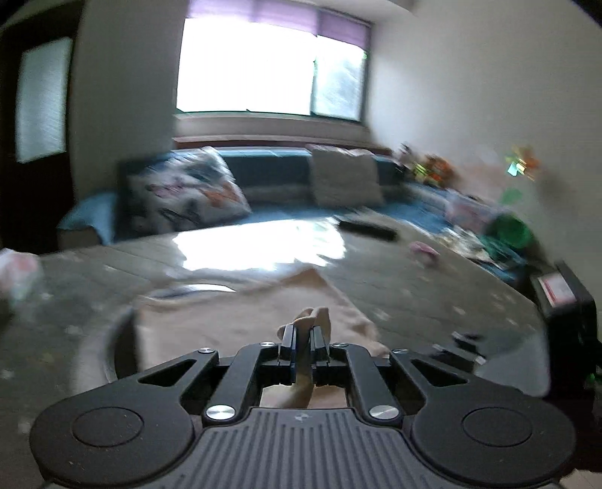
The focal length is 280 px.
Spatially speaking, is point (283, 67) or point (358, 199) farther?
point (283, 67)

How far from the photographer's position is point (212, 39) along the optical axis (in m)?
1.893

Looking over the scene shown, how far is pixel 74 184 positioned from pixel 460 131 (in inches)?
116.85

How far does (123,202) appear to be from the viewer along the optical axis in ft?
4.711

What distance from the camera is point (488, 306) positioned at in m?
0.423

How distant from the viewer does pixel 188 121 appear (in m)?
2.078

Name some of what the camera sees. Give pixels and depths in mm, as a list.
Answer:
- cream shirt (233, 320): 354 mm

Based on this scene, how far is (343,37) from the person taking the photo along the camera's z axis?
7.635 feet

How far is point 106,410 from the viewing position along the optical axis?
1.97 inches

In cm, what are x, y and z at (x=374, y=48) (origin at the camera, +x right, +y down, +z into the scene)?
(82.0, -245.8, 240.2)

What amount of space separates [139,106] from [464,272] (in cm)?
199.6

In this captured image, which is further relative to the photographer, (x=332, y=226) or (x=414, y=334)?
(x=332, y=226)

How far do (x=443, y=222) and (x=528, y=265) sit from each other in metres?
0.718

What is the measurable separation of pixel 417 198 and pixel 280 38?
2093mm

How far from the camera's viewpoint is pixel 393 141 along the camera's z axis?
255.4cm

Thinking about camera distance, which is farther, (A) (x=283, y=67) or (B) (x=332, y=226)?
(A) (x=283, y=67)

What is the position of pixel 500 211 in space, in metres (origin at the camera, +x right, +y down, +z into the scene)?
(1.366, -0.370, 1.553)

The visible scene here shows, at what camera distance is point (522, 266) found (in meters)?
1.292
